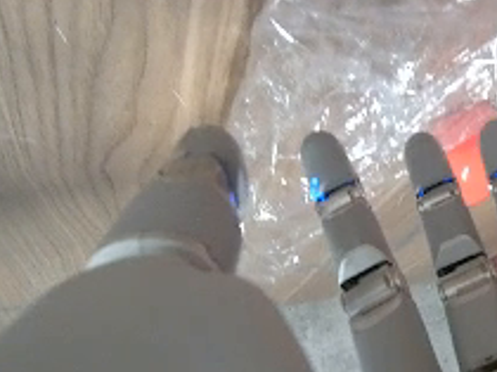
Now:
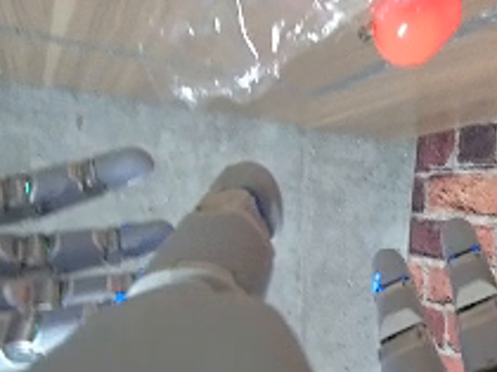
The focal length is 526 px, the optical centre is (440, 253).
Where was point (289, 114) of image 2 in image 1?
hidden
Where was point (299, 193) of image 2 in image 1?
hidden
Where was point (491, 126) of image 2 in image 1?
out of view
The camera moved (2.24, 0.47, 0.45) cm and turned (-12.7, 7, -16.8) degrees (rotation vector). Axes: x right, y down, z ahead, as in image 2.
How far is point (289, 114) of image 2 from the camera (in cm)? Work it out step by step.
Match in image 1: hidden, so can't triangulate
Depth: about 78.5 cm
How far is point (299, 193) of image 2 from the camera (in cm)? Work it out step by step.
Match in image 1: hidden, so can't triangulate
Depth: about 87.7 cm
